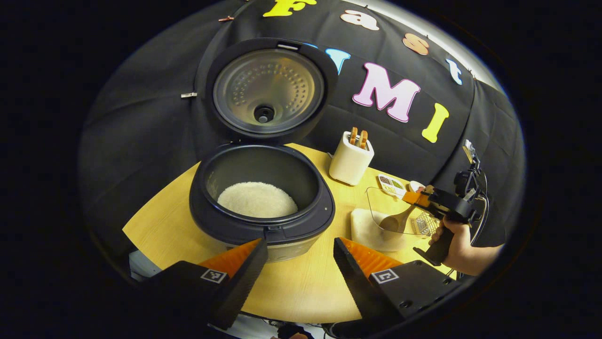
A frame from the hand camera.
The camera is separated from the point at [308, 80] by 22 centimeters.
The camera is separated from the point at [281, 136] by 32 centimeters.
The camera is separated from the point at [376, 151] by 76 centimeters.
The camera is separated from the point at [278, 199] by 32 centimeters.
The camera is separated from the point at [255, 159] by 32 centimeters.
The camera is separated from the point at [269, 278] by 21 centimeters.
